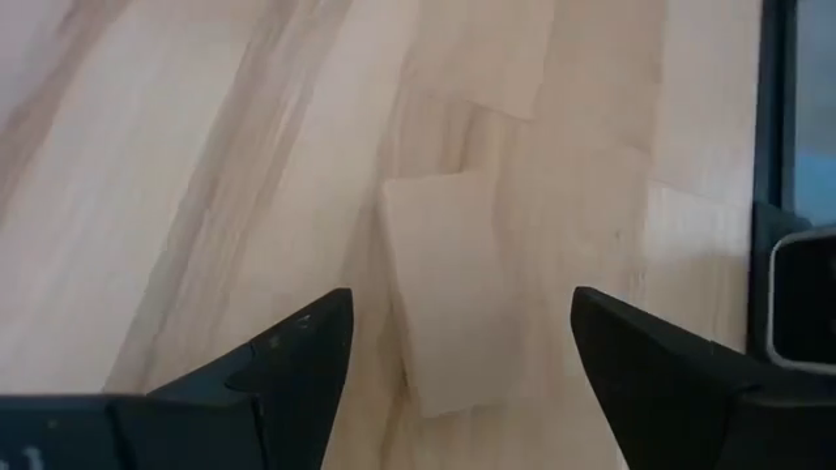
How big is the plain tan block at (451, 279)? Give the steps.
Physical span ≈ 6.3 cm
Edge pixels: (435, 177), (471, 405)
Apparent span = √((471 - 435)² + (405 - 177)²) = 231 px
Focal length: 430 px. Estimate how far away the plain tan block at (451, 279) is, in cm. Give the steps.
Distance = focal length × physical span / apparent span = 430 × 6.3 / 231 = 11.7 cm
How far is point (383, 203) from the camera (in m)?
0.117
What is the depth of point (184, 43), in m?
0.126
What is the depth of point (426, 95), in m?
0.141
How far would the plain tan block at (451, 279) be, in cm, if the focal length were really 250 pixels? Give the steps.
Distance = focal length × physical span / apparent span = 250 × 6.3 / 231 = 6.8 cm
